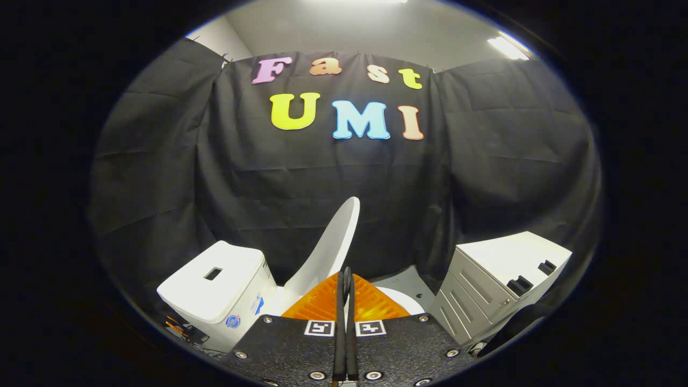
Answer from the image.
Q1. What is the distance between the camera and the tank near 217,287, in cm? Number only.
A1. 26.0

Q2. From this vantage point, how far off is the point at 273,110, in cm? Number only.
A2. 88.4

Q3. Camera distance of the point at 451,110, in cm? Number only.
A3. 98.9

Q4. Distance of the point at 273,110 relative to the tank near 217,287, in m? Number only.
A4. 1.079

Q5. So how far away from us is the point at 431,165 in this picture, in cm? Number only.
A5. 115.5

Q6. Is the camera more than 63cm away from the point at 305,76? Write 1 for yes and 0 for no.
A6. 1

